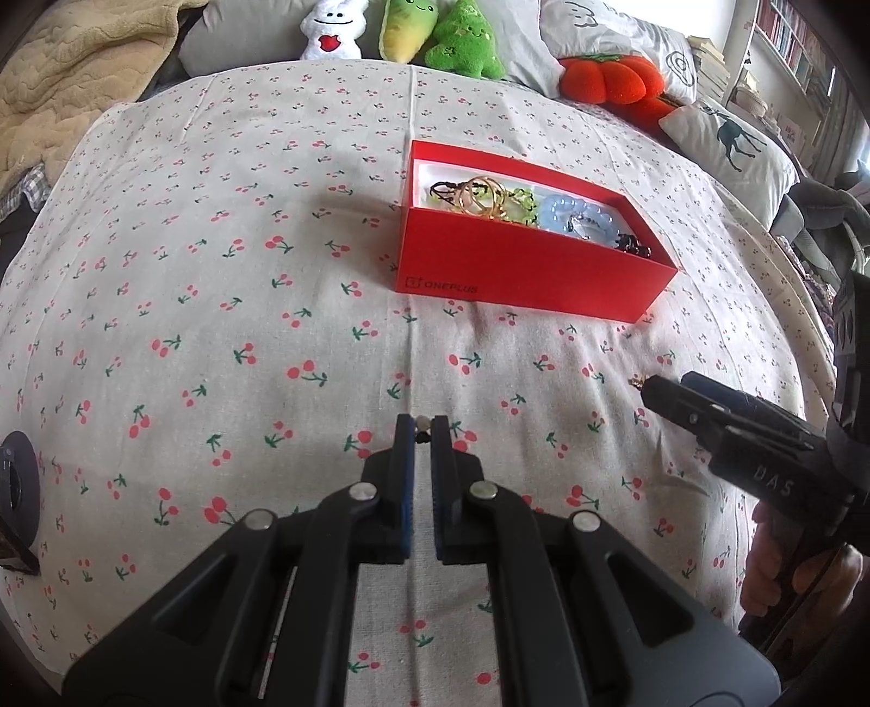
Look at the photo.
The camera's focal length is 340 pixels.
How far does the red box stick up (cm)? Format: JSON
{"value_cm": 4.7}
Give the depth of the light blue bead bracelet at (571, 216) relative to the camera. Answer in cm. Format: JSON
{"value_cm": 20.6}
